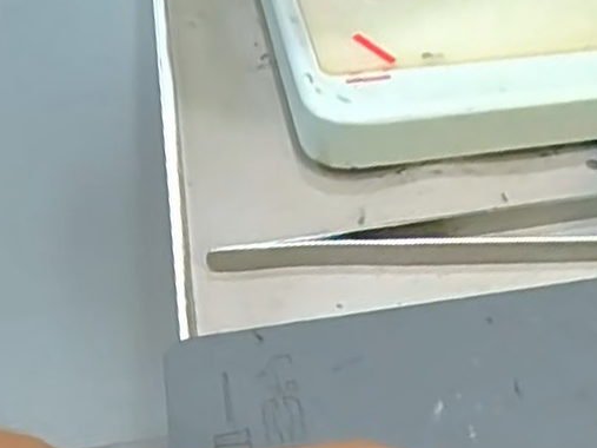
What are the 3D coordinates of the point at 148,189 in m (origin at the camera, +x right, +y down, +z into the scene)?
(-0.127, -0.030, 0.757)

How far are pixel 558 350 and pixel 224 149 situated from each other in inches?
4.97

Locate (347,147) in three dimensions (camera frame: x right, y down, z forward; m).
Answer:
(0.015, -0.023, 0.263)

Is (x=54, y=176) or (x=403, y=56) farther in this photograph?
(x=54, y=176)

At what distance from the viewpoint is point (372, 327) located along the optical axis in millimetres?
225

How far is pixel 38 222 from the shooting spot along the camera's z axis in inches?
30.44

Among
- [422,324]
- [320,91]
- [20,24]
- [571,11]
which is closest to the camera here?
[422,324]

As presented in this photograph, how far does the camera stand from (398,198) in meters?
0.267

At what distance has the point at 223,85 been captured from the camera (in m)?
0.313

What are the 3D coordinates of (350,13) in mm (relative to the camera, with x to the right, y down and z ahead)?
(18, -71, 293)

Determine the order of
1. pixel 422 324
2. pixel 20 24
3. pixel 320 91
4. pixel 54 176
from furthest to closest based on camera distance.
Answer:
pixel 54 176 → pixel 20 24 → pixel 320 91 → pixel 422 324

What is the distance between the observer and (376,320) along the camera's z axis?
226 mm

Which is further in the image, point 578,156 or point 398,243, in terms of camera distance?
point 578,156

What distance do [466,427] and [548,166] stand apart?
0.353 ft

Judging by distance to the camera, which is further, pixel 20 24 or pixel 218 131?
pixel 20 24

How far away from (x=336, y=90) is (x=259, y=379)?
9.8 cm

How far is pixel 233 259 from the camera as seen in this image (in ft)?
0.796

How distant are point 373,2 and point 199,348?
142mm

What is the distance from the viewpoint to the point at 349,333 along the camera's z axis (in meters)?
0.223

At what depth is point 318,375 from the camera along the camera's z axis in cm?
21.4

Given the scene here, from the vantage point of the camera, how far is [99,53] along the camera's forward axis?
0.661m

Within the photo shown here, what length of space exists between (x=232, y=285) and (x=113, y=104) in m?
0.486

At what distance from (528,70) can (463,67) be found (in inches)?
0.83
